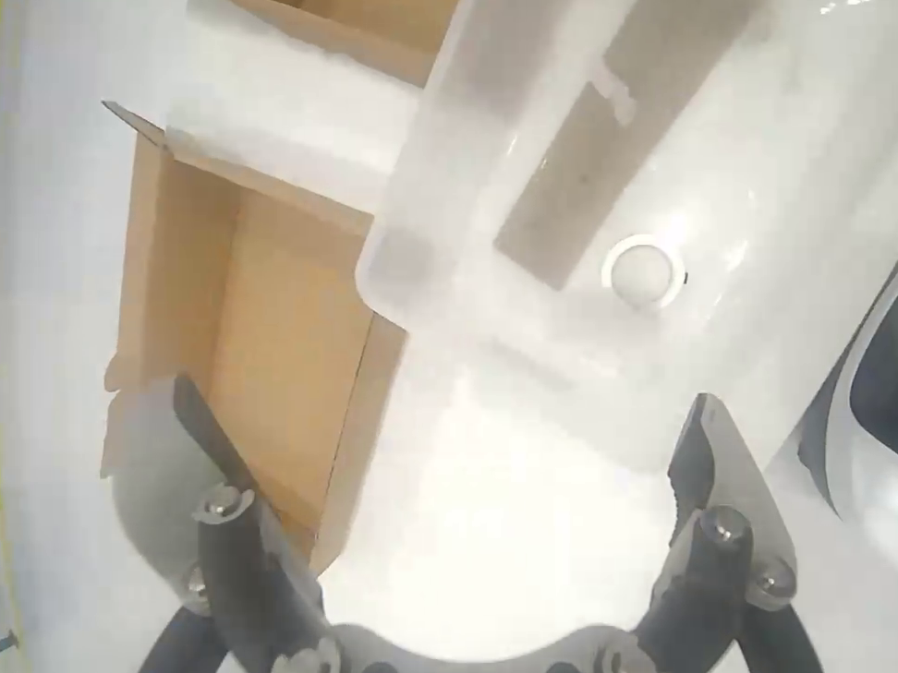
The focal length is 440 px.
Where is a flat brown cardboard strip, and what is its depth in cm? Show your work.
Pixel: (635, 94)
Edge pixels: (591, 85), (667, 130)
Span in pixels = √((667 − 591)² + (130 − 85)²) = 88 px
True span ≈ 5.6 cm
Depth = focal length × true span ÷ span in pixels = 440 × 5.6 ÷ 88 = 28.0 cm
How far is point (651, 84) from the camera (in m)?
0.26
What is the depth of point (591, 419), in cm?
23.3
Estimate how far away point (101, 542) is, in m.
2.16
